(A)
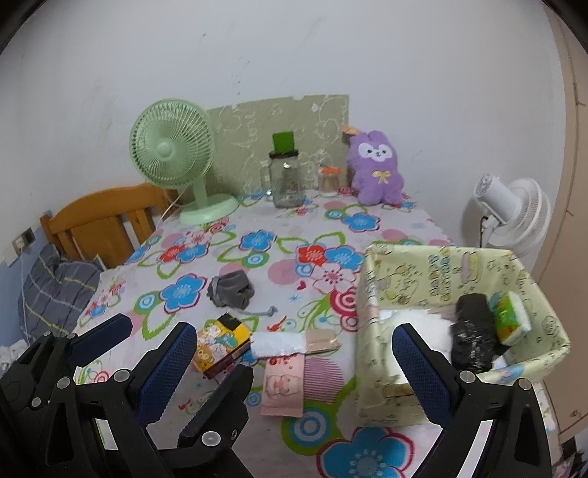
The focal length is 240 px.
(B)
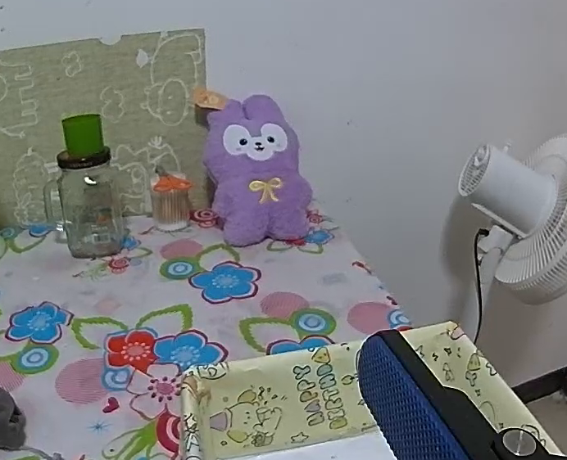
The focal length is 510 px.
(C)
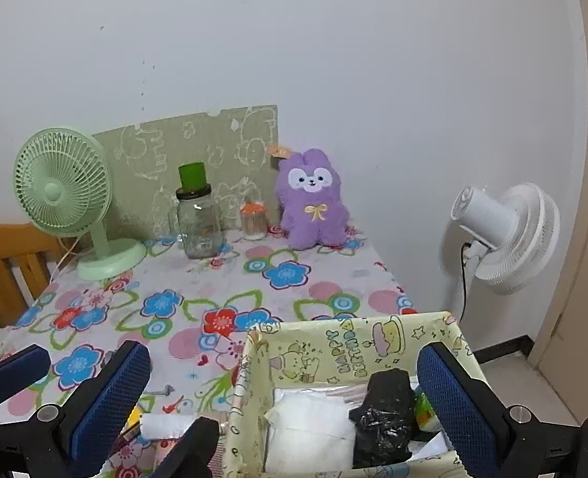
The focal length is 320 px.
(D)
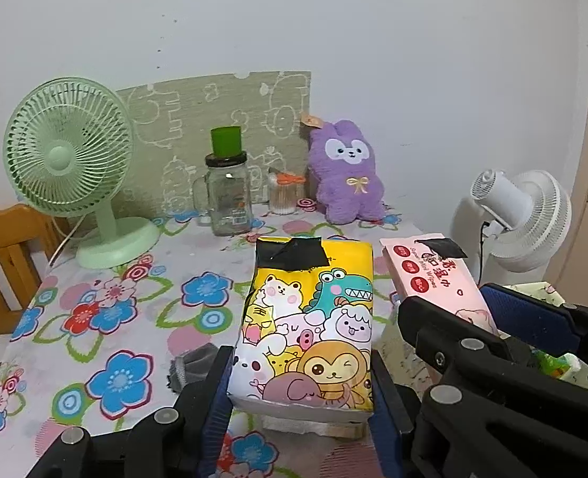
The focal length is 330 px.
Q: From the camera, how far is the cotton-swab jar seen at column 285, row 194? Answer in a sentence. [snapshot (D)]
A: The depth of the cotton-swab jar seen at column 285, row 194 is 63.9 centimetres.
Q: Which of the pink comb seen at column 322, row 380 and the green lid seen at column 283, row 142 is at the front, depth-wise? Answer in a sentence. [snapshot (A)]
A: In the depth comparison of the pink comb seen at column 322, row 380 and the green lid seen at column 283, row 142, the closer one is the pink comb.
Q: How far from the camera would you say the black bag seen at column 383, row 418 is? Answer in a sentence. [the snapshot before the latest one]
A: The black bag seen at column 383, row 418 is at a depth of 23.1 centimetres.
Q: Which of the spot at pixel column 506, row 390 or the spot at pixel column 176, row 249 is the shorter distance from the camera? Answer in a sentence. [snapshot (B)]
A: Out of the spot at pixel column 506, row 390 and the spot at pixel column 176, row 249, closest to the camera is the spot at pixel column 506, row 390.
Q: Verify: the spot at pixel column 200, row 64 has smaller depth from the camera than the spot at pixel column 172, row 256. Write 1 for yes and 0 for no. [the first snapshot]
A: 0
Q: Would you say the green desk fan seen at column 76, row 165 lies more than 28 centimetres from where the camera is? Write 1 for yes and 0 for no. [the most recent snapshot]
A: 1
